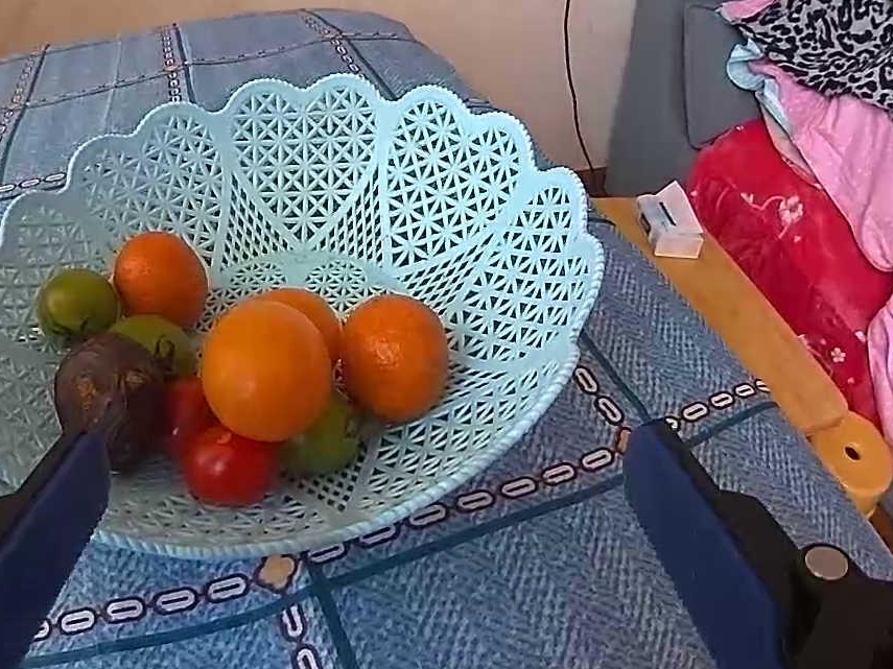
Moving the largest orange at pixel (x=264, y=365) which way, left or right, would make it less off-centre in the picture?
right

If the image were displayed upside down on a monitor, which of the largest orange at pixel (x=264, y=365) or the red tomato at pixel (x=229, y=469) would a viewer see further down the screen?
the largest orange

